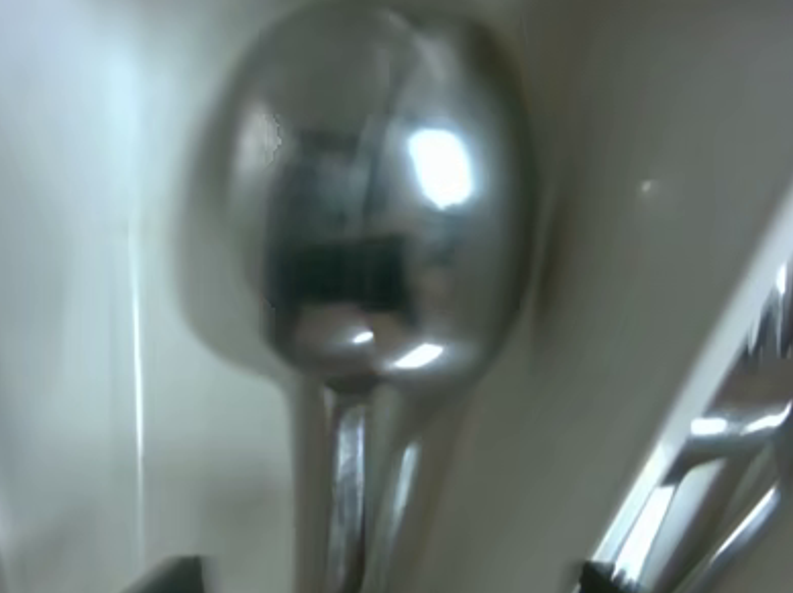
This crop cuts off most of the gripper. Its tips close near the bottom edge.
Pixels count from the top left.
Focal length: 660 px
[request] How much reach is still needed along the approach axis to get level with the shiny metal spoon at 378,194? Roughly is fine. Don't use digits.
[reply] Four centimetres
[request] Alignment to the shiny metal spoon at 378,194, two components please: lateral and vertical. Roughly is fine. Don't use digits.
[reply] Left zero centimetres and up five centimetres
